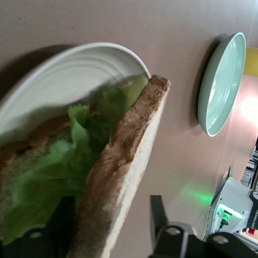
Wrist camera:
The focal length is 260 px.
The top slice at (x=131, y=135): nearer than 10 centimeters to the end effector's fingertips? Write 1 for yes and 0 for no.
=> 1
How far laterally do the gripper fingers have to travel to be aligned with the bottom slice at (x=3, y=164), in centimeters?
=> left 6.8 centimeters
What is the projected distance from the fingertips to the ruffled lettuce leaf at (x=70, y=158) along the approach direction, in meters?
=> 0.032 meters
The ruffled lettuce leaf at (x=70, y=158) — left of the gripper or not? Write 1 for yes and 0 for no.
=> 1
